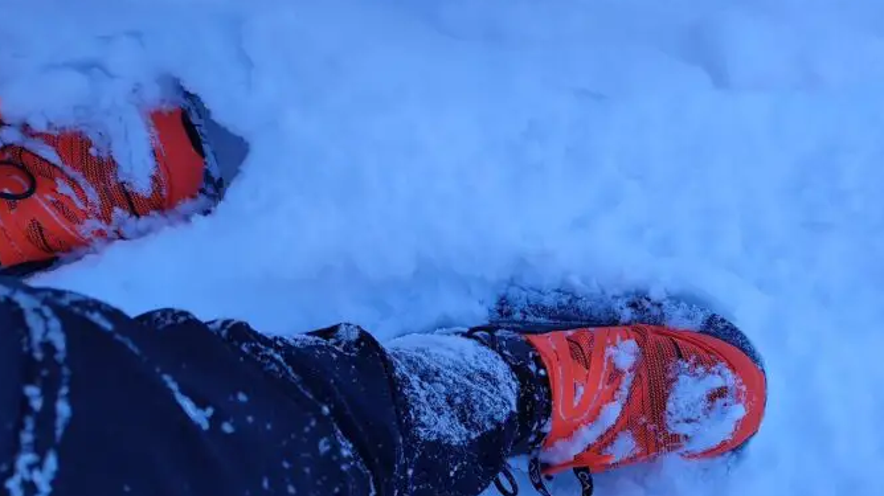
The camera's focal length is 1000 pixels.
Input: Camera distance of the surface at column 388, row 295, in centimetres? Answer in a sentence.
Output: Along the camera's viewing axis, the surface at column 388, row 295 is 72.1 centimetres out.
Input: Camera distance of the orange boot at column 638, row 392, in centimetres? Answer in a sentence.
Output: Along the camera's viewing axis, the orange boot at column 638, row 392 is 71.5 centimetres out.
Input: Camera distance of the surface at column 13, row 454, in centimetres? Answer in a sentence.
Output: Along the camera's viewing axis, the surface at column 13, row 454 is 33.1 centimetres out.
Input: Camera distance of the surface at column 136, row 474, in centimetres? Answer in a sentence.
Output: Along the camera's viewing axis, the surface at column 136, row 474 is 35.4 centimetres out.
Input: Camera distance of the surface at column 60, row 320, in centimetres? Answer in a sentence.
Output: Along the camera's viewing axis, the surface at column 60, row 320 is 34.9 centimetres out.
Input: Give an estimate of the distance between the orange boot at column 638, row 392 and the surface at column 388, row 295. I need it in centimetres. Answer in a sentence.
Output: Between the orange boot at column 638, row 392 and the surface at column 388, row 295, the distance is 19.3 centimetres.
